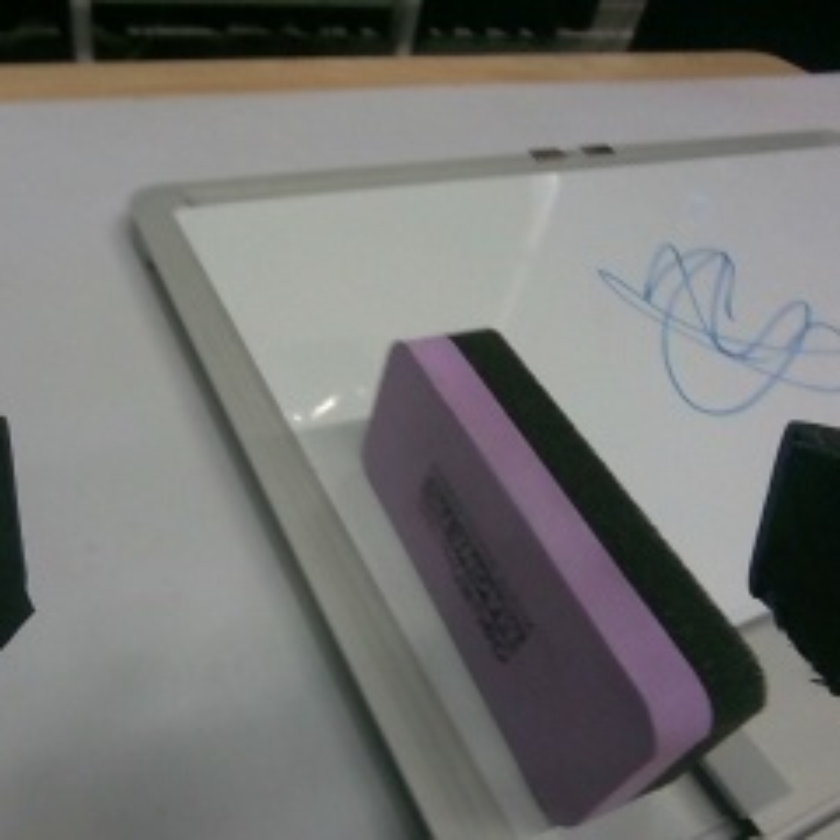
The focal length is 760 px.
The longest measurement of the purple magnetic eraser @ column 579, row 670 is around 107 mm.
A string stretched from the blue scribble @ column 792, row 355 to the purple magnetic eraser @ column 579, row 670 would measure 216 mm.
